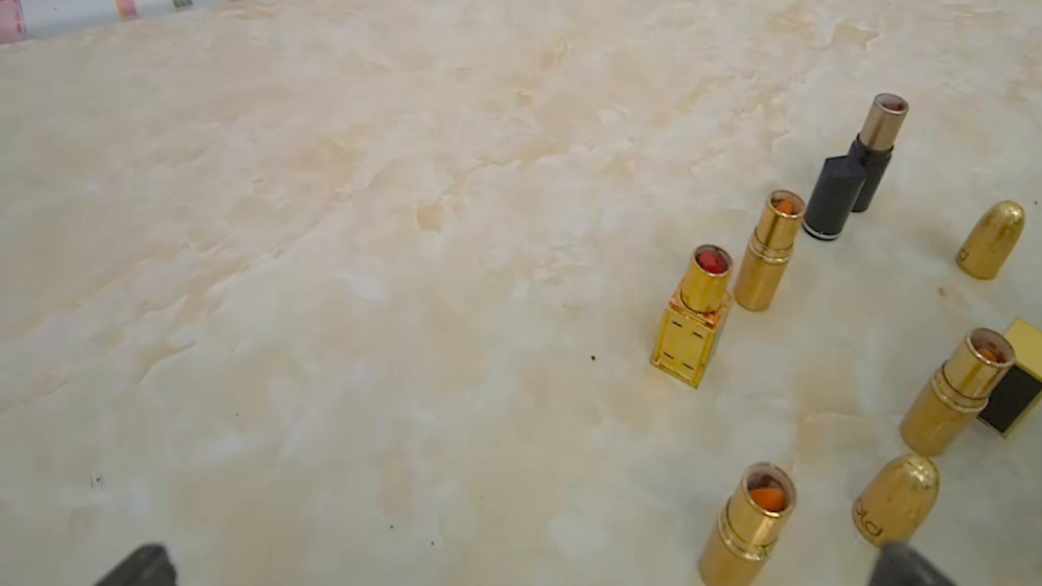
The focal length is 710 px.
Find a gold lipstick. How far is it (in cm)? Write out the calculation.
Pixel: (767, 255)
Edges: (746, 308), (792, 193)
Span in the image = sqrt((792 - 746)**2 + (308 - 193)**2) = 124 px
Actual span ~ 5.8 cm
Depth = focal length * actual span / span in the image = 710 * 5.8 / 124 = 33.2 cm
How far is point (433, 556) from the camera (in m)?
0.25
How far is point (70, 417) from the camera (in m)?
0.29
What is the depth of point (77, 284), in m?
0.33
